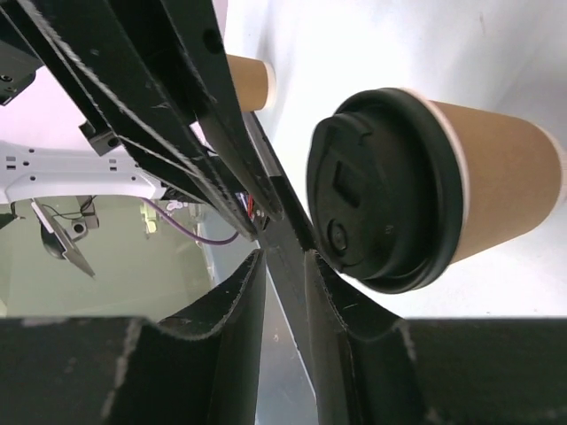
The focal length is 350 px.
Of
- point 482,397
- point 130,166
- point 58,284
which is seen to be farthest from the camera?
point 58,284

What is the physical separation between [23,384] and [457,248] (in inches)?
5.11

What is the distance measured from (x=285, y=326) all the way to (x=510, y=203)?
1.390ft

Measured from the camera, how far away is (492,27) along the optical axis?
0.634 ft

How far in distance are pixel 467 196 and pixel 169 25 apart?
125mm

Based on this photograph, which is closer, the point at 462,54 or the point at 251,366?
the point at 251,366

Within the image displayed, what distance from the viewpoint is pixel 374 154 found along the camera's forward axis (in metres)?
0.131

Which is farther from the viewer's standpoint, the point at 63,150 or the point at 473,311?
the point at 63,150

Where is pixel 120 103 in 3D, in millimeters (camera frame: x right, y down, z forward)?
(-62, -41, 127)

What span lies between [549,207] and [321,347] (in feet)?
0.503

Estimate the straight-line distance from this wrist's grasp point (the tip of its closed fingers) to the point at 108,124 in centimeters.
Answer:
10.4

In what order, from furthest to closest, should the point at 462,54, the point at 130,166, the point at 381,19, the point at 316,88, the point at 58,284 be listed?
1. the point at 58,284
2. the point at 130,166
3. the point at 316,88
4. the point at 381,19
5. the point at 462,54

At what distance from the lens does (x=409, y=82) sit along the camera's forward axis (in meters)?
0.253

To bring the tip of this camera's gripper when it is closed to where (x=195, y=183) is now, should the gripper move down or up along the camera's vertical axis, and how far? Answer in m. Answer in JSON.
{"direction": "up", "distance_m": 0.033}

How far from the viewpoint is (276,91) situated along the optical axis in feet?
1.522

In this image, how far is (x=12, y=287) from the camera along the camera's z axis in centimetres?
159.5

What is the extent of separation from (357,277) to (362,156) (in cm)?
5.5

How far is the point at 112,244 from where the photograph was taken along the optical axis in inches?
68.12

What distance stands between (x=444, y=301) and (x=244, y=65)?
360 millimetres

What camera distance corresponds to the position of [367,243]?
14.4 cm

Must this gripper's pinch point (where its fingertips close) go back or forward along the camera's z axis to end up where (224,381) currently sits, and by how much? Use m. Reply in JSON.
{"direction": "back", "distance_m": 0.093}

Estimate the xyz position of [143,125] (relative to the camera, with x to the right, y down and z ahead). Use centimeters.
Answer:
(-5.6, -3.5, 13.4)

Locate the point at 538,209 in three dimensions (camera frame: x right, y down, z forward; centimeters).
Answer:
(11.6, -0.2, 15.8)

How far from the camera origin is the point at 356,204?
14.7cm

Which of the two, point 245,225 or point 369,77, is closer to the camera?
point 245,225

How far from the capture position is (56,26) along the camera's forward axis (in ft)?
0.358

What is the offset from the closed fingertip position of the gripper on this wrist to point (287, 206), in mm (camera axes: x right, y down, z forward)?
(1, -27, 322)
